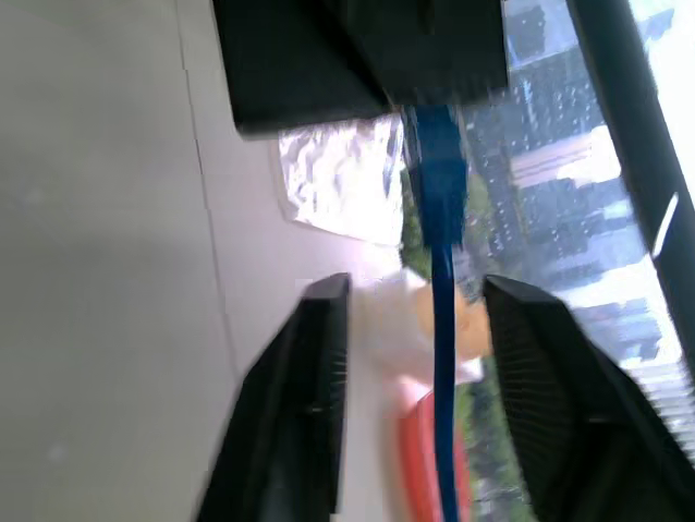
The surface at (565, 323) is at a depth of 0.075 m.
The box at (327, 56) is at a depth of 0.081 m.
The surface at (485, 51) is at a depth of 0.081 m.
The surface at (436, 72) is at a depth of 0.081 m.
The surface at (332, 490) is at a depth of 0.076 m.
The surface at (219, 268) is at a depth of 0.275 m.
